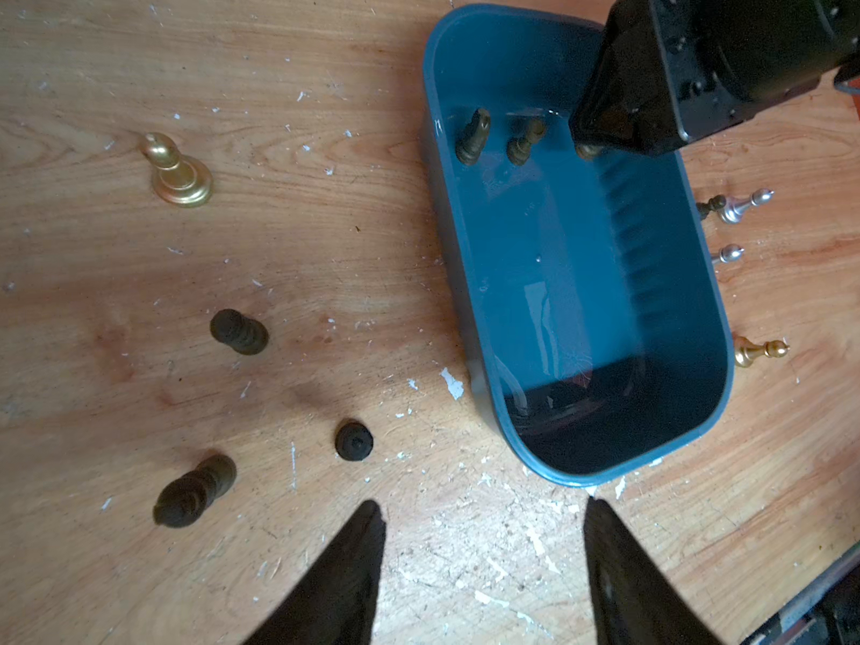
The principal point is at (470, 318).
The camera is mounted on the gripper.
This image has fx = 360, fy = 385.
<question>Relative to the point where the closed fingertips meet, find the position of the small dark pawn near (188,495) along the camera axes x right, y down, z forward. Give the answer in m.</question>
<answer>(-0.106, 0.012, 0.036)</answer>
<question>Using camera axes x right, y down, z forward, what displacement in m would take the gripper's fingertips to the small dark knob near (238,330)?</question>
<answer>(-0.100, -0.044, 0.055)</answer>
